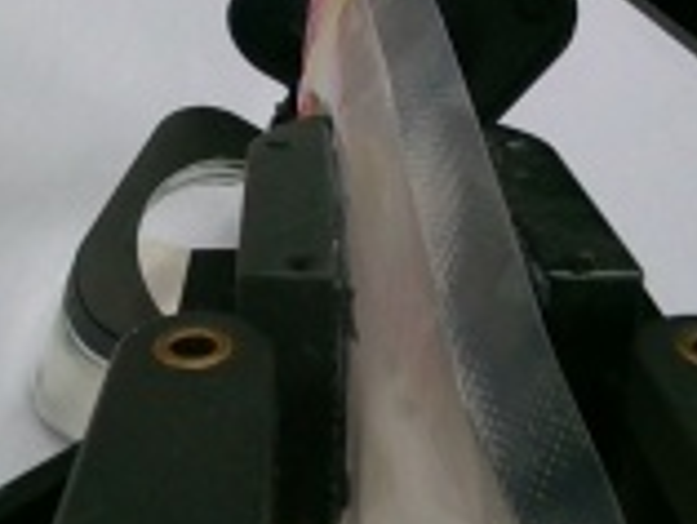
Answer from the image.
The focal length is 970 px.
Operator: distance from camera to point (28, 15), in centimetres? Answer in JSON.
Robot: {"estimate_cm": 34.0}
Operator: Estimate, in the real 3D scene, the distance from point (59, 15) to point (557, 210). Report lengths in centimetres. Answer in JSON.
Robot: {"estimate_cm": 29.5}
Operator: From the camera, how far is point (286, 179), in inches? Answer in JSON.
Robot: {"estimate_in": 3.9}
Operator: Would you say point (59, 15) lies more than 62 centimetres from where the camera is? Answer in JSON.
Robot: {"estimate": false}
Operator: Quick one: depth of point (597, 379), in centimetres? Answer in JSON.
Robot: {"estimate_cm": 8.5}
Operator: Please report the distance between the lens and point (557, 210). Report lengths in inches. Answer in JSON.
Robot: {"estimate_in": 3.7}
